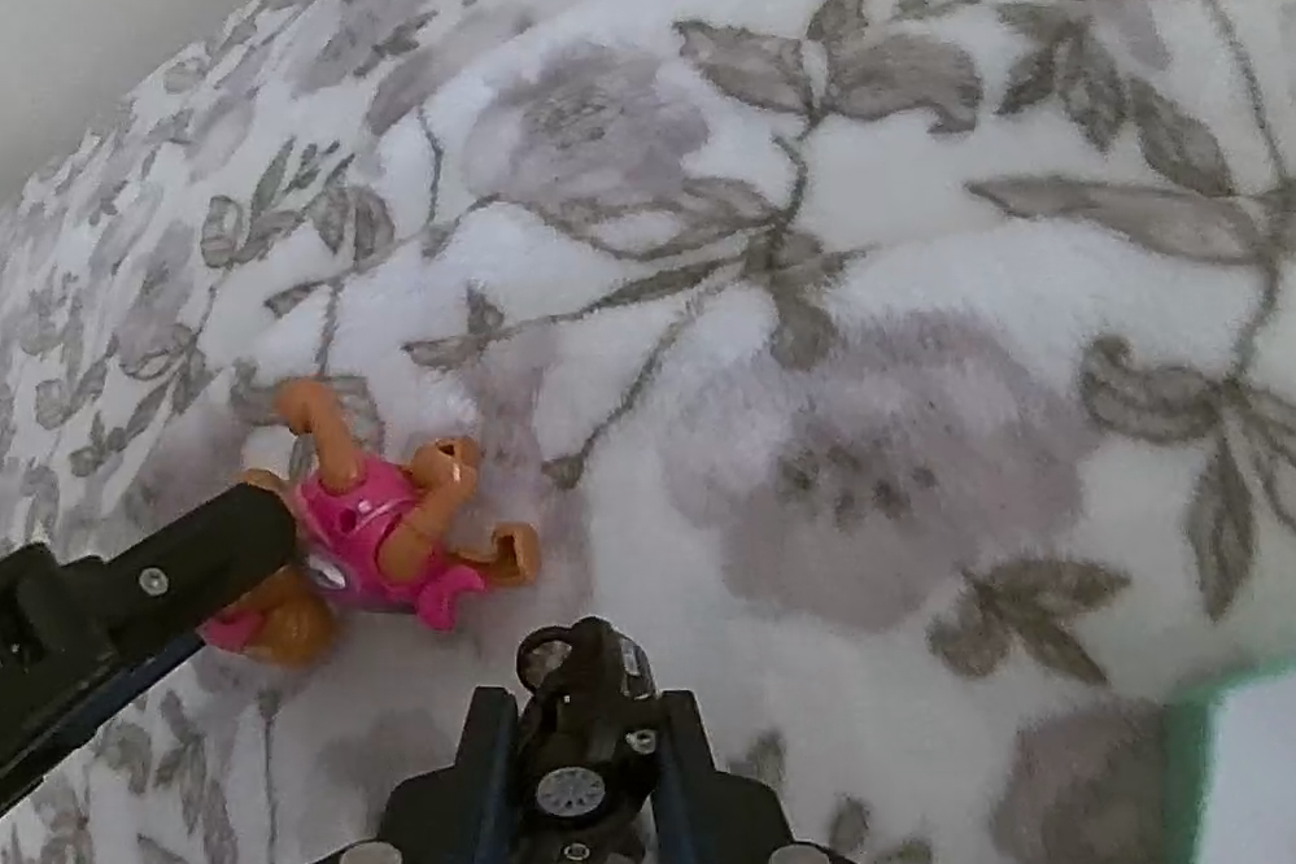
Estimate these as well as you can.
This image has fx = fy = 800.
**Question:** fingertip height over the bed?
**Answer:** 0.019 m.

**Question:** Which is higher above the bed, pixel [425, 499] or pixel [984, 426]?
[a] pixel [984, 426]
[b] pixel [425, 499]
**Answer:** b

